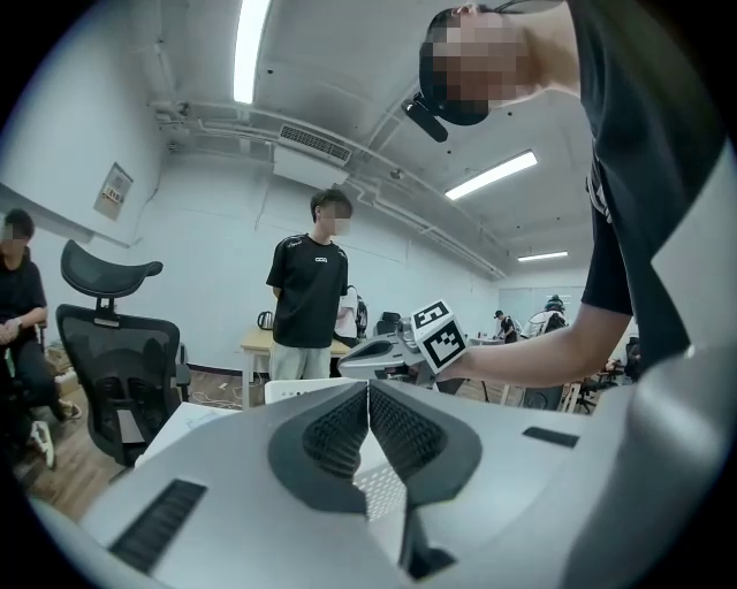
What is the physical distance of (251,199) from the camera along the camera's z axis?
210.9 cm

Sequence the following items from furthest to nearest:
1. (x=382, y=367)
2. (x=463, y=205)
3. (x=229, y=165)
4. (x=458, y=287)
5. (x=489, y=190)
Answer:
(x=458, y=287)
(x=463, y=205)
(x=489, y=190)
(x=229, y=165)
(x=382, y=367)

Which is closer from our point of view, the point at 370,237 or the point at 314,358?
the point at 314,358

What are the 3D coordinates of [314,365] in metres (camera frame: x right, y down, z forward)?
(-0.340, 0.461, 1.061)

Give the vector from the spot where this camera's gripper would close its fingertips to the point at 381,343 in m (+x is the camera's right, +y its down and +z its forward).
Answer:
(0.017, 0.030, 0.180)

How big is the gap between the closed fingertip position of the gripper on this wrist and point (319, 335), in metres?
0.993

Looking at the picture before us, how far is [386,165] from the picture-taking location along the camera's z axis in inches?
97.94

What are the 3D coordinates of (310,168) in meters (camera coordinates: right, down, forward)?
(-0.763, -1.699, 1.975)

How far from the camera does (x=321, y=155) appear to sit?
181.6 centimetres

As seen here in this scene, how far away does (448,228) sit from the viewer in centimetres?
369.0

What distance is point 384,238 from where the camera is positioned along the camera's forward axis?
10.469ft

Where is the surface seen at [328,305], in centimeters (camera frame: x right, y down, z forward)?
(-24.1, 6.8, 107.1)

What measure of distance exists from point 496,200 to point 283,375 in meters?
4.621

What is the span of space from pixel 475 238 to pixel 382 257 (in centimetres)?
296.4

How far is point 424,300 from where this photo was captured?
11.887 ft

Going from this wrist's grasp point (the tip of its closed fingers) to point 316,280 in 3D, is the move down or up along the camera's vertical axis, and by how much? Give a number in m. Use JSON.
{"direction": "up", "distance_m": 0.140}

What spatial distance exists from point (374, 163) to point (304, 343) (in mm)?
2878

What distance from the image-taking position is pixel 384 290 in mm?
3160

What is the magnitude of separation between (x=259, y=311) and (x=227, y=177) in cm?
210.4

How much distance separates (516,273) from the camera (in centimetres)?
452.7

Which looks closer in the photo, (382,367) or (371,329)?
(382,367)

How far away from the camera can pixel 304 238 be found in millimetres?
997

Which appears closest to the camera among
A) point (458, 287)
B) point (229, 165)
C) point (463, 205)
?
point (229, 165)

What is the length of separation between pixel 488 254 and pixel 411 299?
321.0cm

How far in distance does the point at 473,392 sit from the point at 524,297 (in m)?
3.669

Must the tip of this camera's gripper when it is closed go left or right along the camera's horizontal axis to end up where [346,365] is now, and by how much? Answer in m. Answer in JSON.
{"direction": "left", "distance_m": 0.040}
